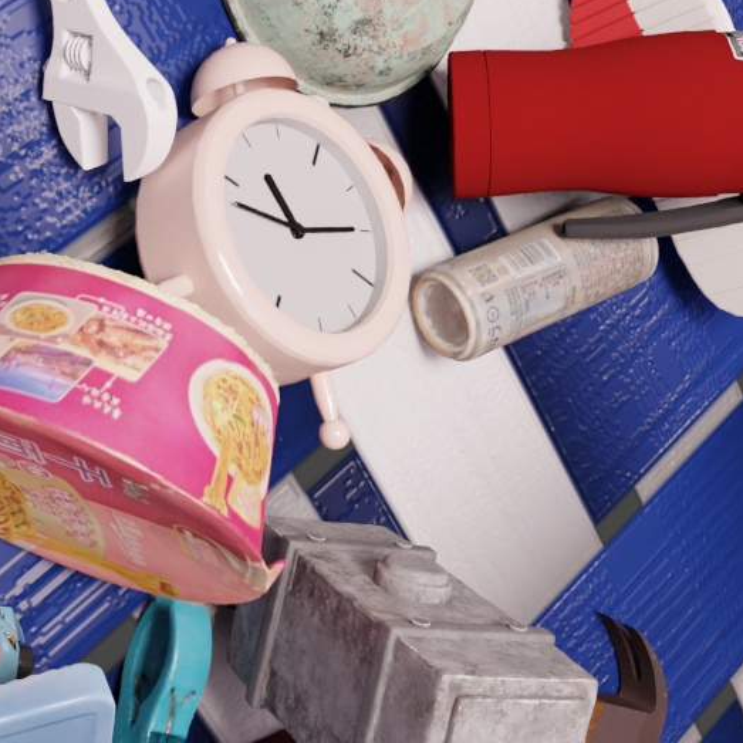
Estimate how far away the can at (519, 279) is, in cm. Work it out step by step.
Edges: (425, 341), (657, 240)
Actual span ≈ 13.7 cm
Apparent span = √((657 - 425)² + (341 - 240)²) = 253 px
Focal length ≈ 1300 px
Depth = focal length × actual span / apparent span = 1300 × 13.7 / 253 = 70.4 cm
